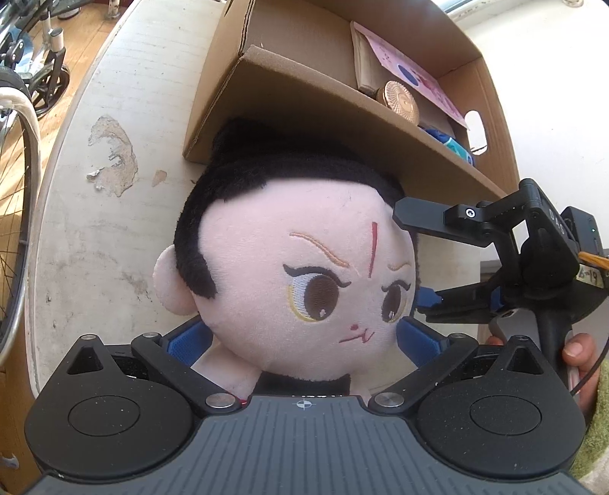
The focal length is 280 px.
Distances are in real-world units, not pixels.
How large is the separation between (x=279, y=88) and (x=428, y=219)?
0.087 metres

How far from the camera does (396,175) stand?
197 millimetres

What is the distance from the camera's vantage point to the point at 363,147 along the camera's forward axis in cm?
16.0

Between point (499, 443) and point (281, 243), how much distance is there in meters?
0.097

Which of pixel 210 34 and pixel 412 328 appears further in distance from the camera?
pixel 210 34

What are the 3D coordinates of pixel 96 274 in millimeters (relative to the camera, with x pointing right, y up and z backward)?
(-132, -12, -141)

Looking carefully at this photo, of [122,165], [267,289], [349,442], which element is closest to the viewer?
[349,442]

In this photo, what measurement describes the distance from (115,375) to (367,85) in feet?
1.084

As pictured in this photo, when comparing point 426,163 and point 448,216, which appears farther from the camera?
point 426,163

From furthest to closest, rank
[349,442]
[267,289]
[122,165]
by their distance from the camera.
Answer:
[122,165]
[267,289]
[349,442]

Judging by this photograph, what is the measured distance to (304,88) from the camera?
0.108 metres

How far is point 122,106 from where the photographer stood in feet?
0.500

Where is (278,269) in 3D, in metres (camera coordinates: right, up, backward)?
(-0.012, -0.006, -0.110)

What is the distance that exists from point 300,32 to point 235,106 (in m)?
0.217

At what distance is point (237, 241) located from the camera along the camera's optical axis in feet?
0.362

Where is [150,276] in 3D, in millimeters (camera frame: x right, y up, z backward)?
(-100, -13, -161)

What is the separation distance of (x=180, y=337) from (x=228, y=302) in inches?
0.99

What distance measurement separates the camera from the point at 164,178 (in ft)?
0.559

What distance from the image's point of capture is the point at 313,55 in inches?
9.86

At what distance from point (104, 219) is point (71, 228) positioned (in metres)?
0.024

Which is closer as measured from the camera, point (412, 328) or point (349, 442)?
point (349, 442)

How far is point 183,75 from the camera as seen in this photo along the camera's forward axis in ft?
0.586

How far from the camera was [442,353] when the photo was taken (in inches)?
3.19
